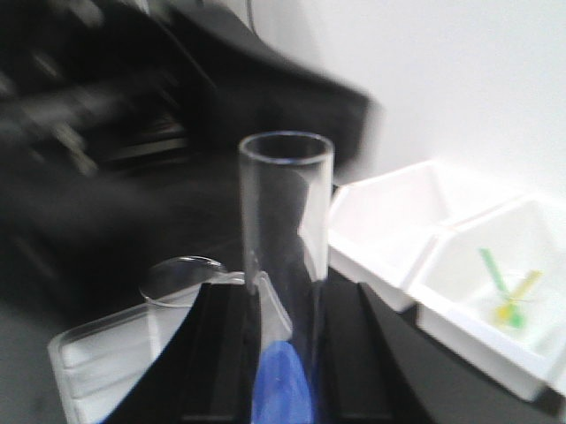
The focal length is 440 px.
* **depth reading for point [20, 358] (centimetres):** 47
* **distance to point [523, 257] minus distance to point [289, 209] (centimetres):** 49
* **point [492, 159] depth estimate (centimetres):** 62
